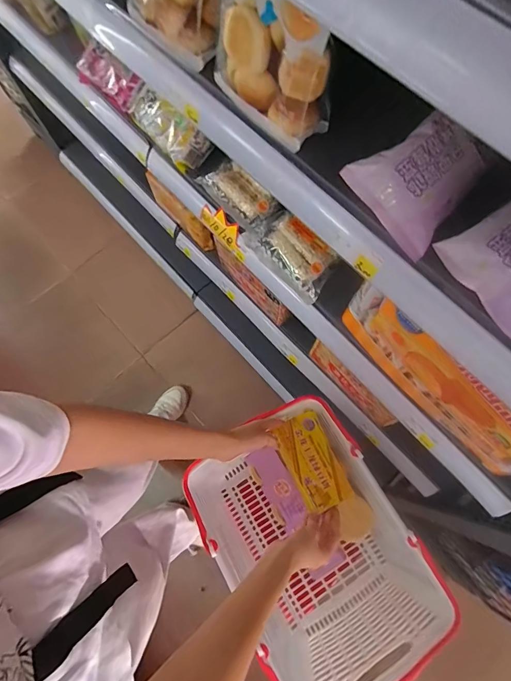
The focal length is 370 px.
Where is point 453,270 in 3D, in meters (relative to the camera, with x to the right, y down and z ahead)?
(0.187, -0.066, 0.341)

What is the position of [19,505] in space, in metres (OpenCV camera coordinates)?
(-0.291, 0.204, 0.460)

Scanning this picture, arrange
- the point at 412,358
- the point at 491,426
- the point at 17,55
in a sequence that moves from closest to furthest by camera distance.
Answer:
the point at 491,426 < the point at 412,358 < the point at 17,55

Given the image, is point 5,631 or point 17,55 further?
point 17,55

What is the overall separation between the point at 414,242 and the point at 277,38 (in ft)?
0.76

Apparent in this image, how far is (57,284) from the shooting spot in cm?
141.7

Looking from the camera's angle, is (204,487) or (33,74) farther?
(33,74)

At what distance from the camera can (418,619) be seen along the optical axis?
23.92 inches

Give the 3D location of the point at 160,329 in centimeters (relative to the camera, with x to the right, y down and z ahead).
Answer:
(-35.3, -4.2, 136.8)

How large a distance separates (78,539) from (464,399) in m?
0.52

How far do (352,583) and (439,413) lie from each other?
0.46 metres

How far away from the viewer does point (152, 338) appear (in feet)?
4.43

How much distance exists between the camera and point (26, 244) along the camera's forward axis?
1.51m

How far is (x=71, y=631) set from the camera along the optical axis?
407 mm

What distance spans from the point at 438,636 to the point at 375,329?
18.71 inches

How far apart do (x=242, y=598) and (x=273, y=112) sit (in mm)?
561

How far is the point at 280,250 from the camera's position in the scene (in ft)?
1.98

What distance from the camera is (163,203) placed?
35.69 inches

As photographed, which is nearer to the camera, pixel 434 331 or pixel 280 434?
pixel 434 331

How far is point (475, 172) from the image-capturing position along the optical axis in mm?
346

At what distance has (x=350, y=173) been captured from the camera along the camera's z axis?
350 mm

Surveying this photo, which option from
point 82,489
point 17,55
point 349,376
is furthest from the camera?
point 17,55

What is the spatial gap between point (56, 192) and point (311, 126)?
1428 mm
